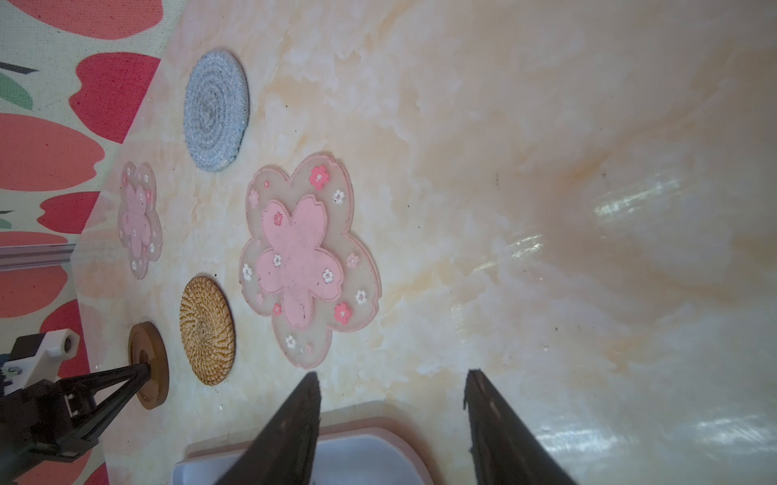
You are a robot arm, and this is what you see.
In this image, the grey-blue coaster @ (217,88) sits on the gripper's left.
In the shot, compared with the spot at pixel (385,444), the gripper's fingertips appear higher.
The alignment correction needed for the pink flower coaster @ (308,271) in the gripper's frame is 62 mm left and 30 mm down.
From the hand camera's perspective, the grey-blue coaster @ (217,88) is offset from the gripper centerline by 86 mm up.
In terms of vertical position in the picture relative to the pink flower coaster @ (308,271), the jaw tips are further down.
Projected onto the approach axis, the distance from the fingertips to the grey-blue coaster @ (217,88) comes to 221 mm.
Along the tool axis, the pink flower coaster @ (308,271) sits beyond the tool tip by 111 mm.
